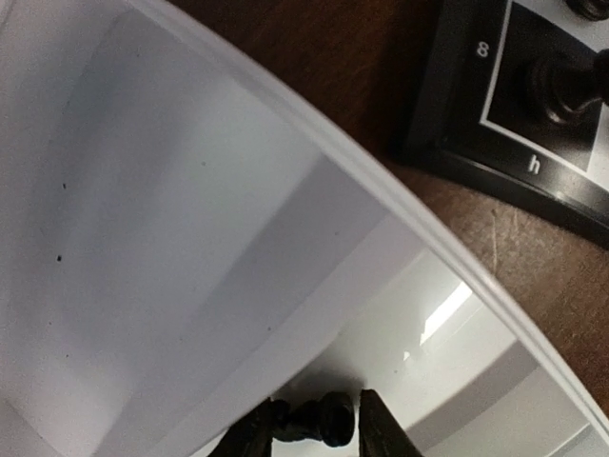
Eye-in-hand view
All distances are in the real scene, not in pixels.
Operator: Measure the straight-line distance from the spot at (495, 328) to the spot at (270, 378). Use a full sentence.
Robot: As the crow flies, the spot at (495, 328) to the spot at (270, 378) is 72 mm.
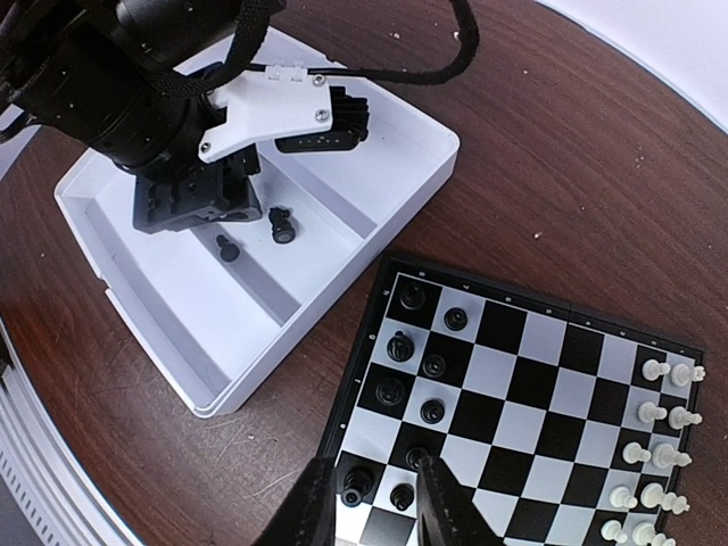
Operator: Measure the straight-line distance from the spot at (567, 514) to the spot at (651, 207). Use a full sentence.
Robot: As the crow flies, the spot at (567, 514) to the spot at (651, 207) is 268 mm.
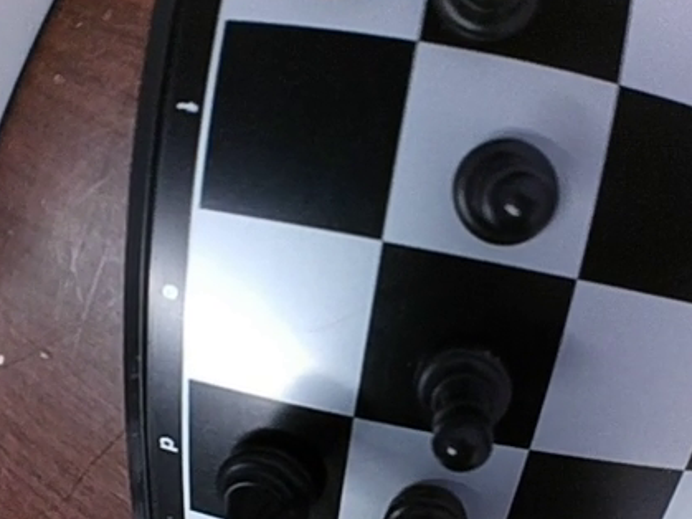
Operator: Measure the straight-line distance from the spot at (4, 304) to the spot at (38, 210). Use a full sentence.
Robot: As the crow flies, the spot at (4, 304) to the spot at (38, 210) is 29 mm.
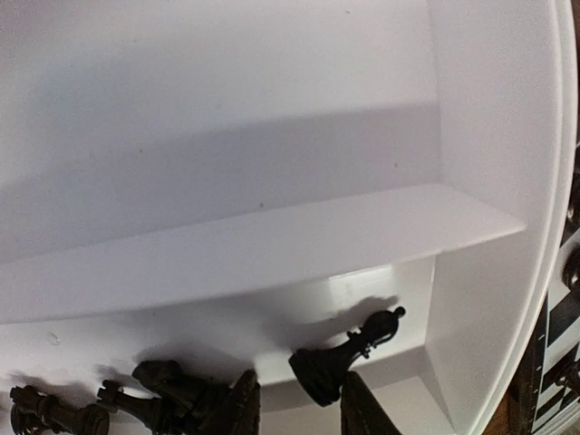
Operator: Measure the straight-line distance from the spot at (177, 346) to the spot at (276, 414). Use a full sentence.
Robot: As the crow flies, the spot at (177, 346) to the spot at (276, 414) is 49 mm.
